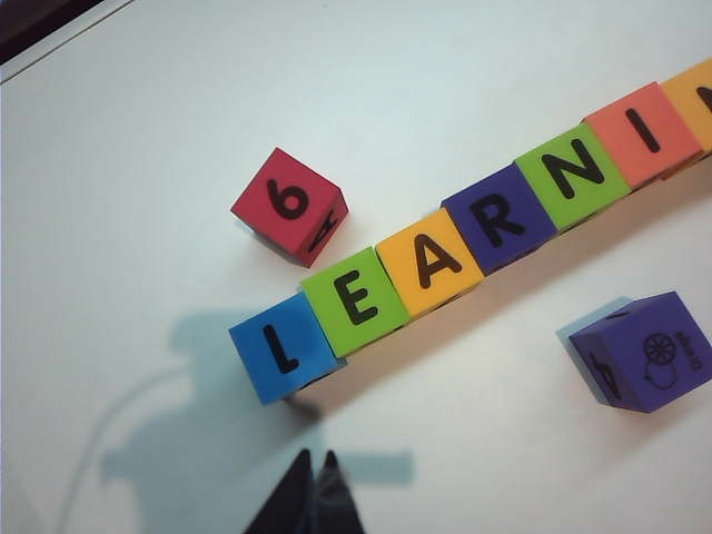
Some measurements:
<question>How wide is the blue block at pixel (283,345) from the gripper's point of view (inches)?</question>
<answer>Around 1.9in.</answer>
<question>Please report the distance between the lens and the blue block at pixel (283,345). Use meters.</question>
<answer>Around 0.298m.</answer>
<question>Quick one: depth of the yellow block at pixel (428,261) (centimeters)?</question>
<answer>Around 29.8cm.</answer>
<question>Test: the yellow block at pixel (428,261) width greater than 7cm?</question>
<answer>No.</answer>
